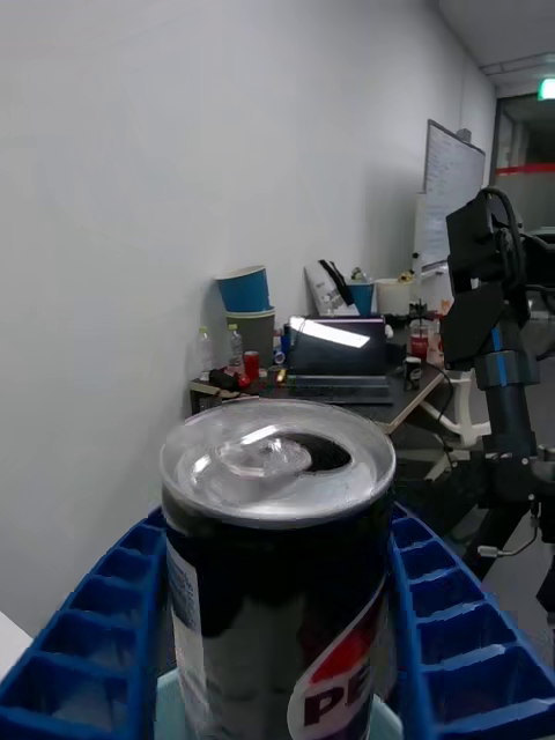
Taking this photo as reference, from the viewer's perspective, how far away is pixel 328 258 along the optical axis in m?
2.505

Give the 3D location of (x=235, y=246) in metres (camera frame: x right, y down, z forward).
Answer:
(-0.152, -0.513, 1.840)

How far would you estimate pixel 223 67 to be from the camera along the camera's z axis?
1.632m

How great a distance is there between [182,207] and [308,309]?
100.6 centimetres

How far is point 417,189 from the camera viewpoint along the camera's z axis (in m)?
3.511

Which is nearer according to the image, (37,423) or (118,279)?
(37,423)

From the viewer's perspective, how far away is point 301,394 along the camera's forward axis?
1.560m

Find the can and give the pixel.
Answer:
(278, 577)

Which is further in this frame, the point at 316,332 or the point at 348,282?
the point at 348,282

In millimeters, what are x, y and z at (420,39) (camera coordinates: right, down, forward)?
(1030, -2333, 3131)

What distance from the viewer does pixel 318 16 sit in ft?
6.822

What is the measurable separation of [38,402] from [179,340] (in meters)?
0.555

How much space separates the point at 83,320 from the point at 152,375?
1.074ft

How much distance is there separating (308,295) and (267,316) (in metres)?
0.678

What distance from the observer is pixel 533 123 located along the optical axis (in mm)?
5802

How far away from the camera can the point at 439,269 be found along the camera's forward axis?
10.836 feet

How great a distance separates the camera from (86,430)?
4.561 ft

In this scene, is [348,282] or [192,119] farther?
[348,282]
